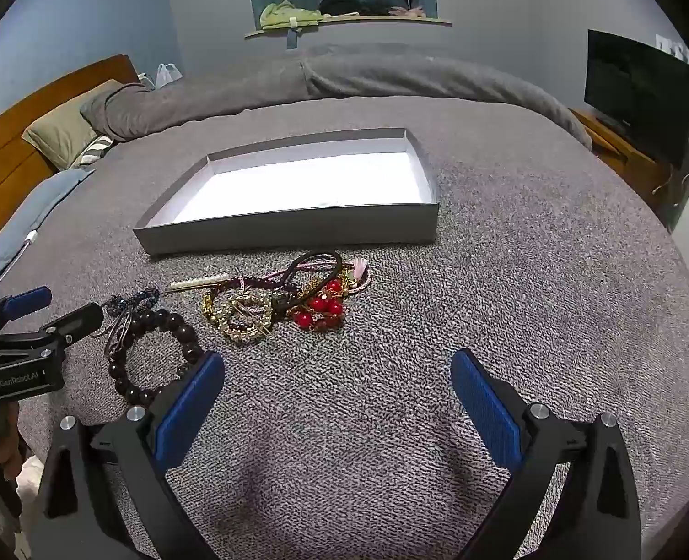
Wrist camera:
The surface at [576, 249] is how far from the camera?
0.189 m.
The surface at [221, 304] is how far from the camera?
0.197 m.
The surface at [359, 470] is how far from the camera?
0.125 m.
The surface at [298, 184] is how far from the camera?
0.310 m.
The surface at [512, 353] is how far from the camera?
0.150 m.
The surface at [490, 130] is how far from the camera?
0.405 m.
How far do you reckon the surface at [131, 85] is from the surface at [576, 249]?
1.758 m.
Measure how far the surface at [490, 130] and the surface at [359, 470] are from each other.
0.528 m.
